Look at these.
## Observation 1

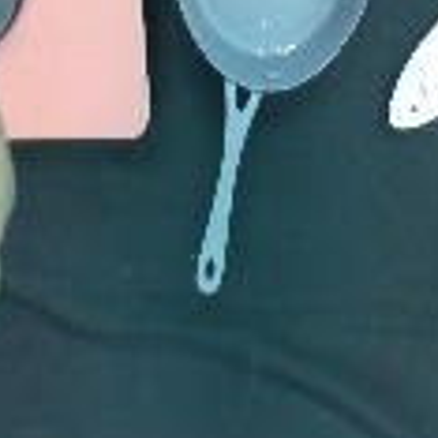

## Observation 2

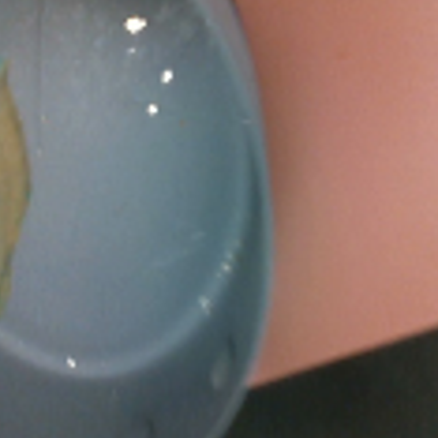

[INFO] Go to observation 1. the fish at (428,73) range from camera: 12 inches.
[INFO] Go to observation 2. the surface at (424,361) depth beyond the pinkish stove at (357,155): 2 inches.
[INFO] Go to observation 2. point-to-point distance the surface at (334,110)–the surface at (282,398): 4 inches.
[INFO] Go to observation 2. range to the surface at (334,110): 6 inches.
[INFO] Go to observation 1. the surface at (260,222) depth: 13 inches.
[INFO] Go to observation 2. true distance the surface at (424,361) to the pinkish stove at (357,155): 4 inches.
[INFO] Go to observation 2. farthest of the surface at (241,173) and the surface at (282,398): The surface at (282,398).
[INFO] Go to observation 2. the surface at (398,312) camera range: 6 inches.
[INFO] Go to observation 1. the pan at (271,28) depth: 11 inches.
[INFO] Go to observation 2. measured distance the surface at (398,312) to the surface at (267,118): 3 inches.
